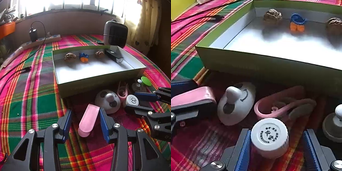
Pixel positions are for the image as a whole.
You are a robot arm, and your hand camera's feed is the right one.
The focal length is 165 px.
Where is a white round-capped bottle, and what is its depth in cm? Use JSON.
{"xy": [269, 138], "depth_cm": 11.1}
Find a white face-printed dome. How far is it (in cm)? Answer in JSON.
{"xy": [237, 102], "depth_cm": 13.1}
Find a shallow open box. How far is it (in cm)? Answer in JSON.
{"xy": [304, 70], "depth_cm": 13.3}
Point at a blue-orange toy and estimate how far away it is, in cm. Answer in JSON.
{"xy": [298, 21], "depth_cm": 21.9}
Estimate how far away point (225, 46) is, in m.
0.217
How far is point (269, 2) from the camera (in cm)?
24.1
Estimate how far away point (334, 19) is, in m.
0.197
